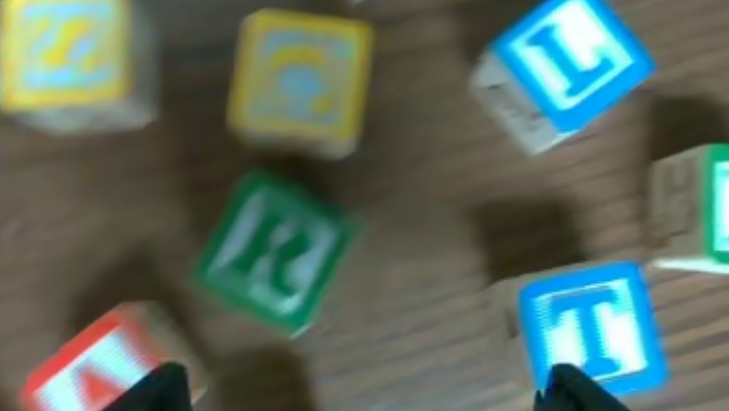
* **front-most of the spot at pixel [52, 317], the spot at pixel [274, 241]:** the spot at pixel [274, 241]
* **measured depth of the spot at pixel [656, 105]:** 7.8 in
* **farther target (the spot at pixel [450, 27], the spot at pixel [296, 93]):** the spot at pixel [450, 27]
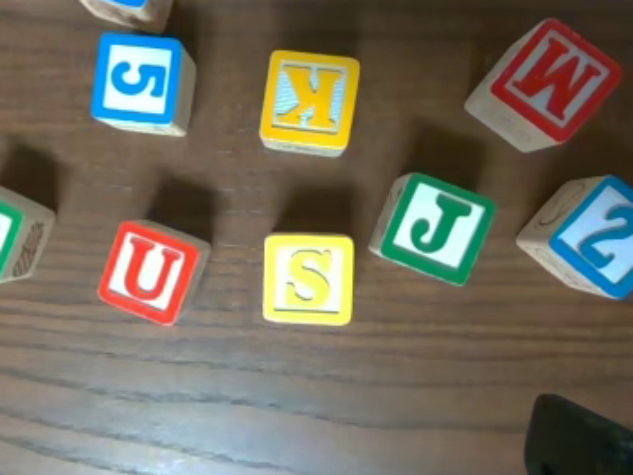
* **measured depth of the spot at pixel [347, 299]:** 7.9 in
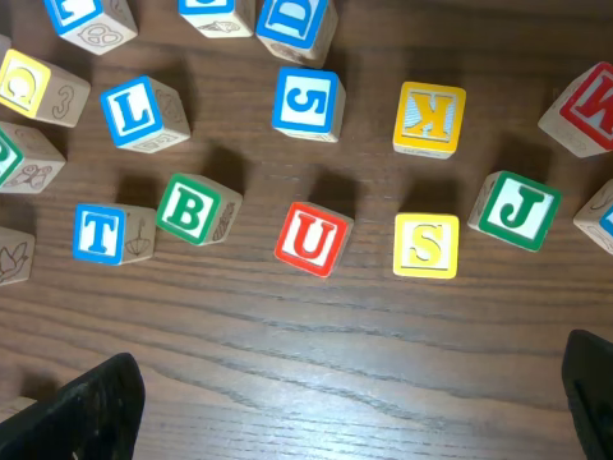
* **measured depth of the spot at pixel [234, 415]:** 10.0 in
